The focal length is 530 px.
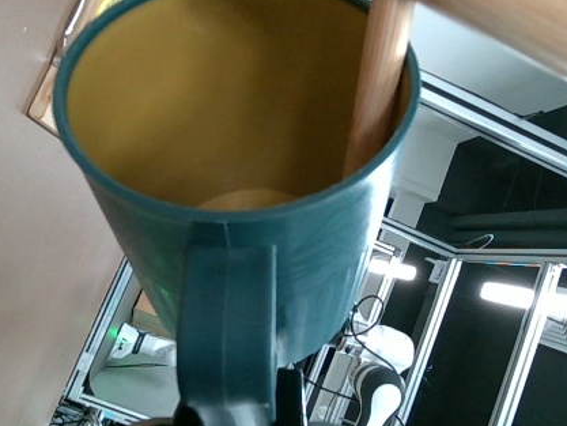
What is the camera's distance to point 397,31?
0.377 feet

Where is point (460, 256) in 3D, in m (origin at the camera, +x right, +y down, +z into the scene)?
(0.637, 0.156, 1.909)

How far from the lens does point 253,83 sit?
0.155 m

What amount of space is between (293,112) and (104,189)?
3.01 inches

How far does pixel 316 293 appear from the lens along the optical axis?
12.4 centimetres

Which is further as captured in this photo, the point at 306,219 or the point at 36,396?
the point at 36,396

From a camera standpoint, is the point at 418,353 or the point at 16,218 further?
the point at 418,353

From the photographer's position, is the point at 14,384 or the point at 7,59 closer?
the point at 7,59

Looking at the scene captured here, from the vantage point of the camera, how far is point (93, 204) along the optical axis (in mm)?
1076

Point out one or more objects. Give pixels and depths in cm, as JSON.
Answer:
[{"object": "peg", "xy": [382, 83], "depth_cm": 12.0}]

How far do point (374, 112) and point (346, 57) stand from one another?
2.3 cm

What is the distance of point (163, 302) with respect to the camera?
12.7cm

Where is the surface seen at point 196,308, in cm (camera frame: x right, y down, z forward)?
(-1.5, 1.7, 9.4)

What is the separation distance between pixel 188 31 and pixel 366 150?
57mm

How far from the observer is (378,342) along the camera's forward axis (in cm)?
119.6

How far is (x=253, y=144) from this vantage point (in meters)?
0.171

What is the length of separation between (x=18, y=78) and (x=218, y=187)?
0.425 m

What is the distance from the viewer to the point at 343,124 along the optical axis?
153 millimetres
